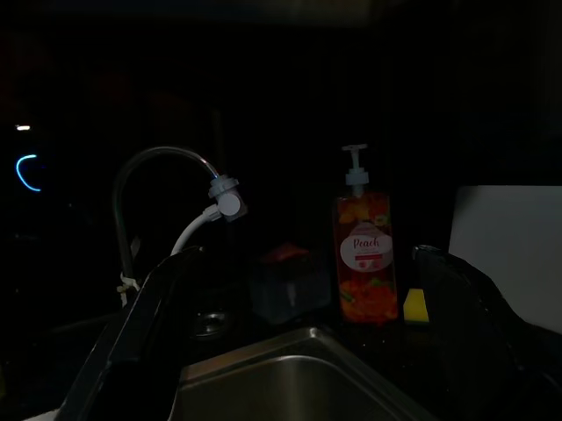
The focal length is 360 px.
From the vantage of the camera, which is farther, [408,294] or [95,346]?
[408,294]

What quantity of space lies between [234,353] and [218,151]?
1.051ft

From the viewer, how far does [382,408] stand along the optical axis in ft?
1.319

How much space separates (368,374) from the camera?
0.443 meters

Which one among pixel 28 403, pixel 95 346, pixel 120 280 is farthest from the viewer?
pixel 120 280

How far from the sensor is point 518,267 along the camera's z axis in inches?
19.56

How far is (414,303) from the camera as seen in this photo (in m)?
0.515

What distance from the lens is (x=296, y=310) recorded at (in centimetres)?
58.6

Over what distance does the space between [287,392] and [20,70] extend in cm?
58.5

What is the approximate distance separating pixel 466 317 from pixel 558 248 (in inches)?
19.58

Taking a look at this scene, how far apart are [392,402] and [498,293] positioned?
38.6cm

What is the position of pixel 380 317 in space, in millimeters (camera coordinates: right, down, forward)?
(150, 171, 526)

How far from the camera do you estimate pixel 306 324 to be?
576 mm

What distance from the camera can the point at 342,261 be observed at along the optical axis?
1.720ft

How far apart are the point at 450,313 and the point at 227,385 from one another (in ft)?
1.612

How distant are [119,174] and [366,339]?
1.328 ft

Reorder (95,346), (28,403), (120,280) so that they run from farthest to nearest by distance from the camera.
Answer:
(120,280)
(28,403)
(95,346)

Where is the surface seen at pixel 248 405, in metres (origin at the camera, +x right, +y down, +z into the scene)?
(-0.044, 0.294, 0.511)

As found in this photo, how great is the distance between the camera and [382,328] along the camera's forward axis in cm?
51.9

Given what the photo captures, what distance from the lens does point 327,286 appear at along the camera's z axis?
23.92 inches

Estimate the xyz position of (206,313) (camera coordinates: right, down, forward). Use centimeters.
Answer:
(-12.0, 18.3, 58.5)

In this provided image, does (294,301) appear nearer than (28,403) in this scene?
No

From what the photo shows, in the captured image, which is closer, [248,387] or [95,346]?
[95,346]
